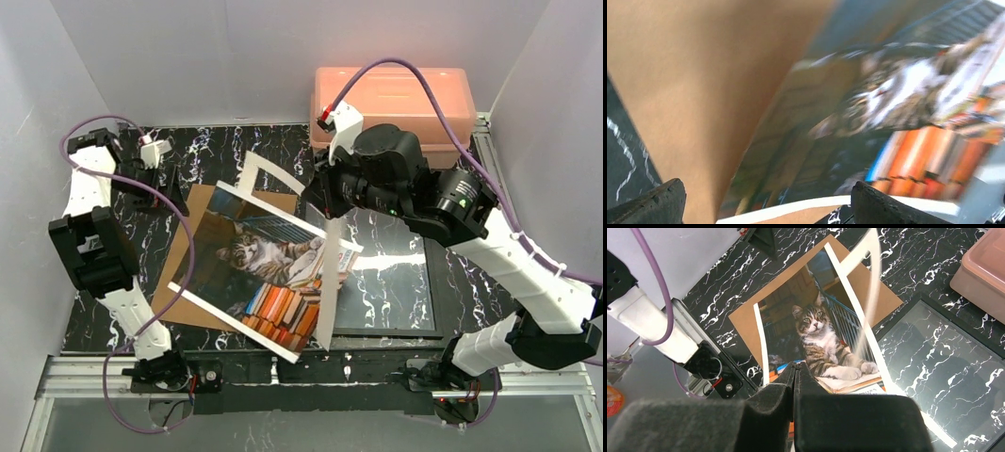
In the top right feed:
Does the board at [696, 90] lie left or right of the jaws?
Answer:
Left.
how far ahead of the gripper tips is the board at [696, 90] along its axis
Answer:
0.113 m.
